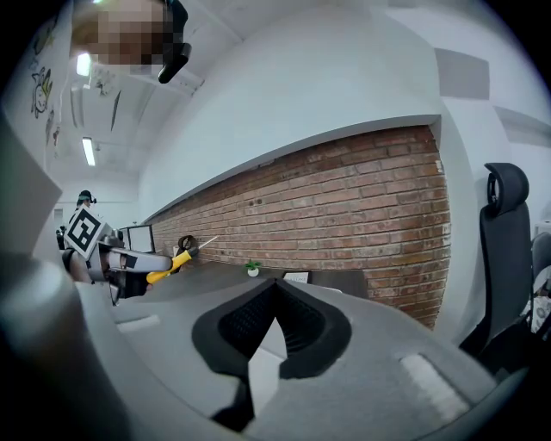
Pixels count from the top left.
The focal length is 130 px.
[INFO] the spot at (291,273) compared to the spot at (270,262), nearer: spot at (291,273)
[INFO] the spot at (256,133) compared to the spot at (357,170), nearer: spot at (357,170)
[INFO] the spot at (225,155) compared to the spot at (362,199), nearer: spot at (362,199)
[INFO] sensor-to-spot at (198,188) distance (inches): 39.4
